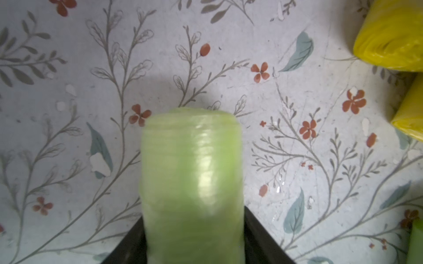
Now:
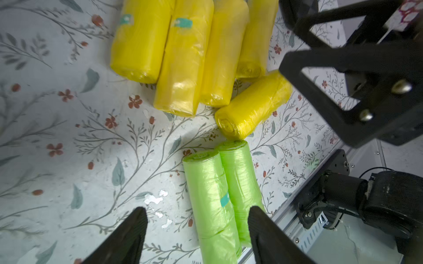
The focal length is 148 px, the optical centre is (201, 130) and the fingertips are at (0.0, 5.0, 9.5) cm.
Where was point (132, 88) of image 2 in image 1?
[357, 77]
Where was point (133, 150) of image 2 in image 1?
[326, 185]
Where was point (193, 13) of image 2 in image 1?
out of view
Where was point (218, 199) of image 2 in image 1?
out of view
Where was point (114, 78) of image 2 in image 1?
[334, 53]
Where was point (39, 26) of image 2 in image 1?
out of view
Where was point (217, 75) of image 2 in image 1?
out of view
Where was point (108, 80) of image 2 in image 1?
[324, 55]
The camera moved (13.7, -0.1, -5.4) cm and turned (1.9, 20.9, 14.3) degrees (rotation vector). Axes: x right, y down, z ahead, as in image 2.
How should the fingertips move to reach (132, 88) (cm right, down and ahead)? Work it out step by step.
Match in image 1: (357, 77)
Lens distortion: small
Corrected for the turn = (357, 77) rotated by (-1.9, -20.9, -14.3) degrees = (259, 71)
Disparity in x = 259 − 132 = 127 px
Pixels from centre = 259 − 201 = 58 px
Depth = (focal length × move right − pixels from centre × move ahead) ÷ disparity = (148 × 13.7 − 58 × (-5.4)) ÷ 127 = (2027.6 − (-313.2)) ÷ 127 = 2340.8 ÷ 127 = 18.4 cm
Right of the camera ≈ -8.5 cm
Down from the camera ≈ -4.9 cm
From the fingertips = (right, down, depth) − fingertips = (-8.5, -4.9, 18.4) − (0.0, 5.0, 9.5) = (-8.5, -9.9, 8.9) cm
Between the fingers? no
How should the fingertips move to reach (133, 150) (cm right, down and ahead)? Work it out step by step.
Match in image 1: (326, 185)
Lens distortion: small
Corrected for the turn = (326, 185) rotated by (-1.9, -20.9, -14.3) degrees = (261, 158)
Disparity in x = 261 − 133 = 128 px
Pixels from centre = 261 − 201 = 60 px
Depth = (focal length × move right − pixels from centre × move ahead) ÷ disparity = (148 × 13.7 − 60 × (-5.4)) ÷ 128 = (2027.6 − (-324)) ÷ 128 = 2351.6 ÷ 128 = 18.4 cm
Right of the camera ≈ -8.4 cm
Down from the camera ≈ 2.3 cm
From the fingertips = (right, down, depth) − fingertips = (-8.4, 2.3, 18.4) − (0.0, 5.0, 9.5) = (-8.4, -2.7, 8.9) cm
Between the fingers? no
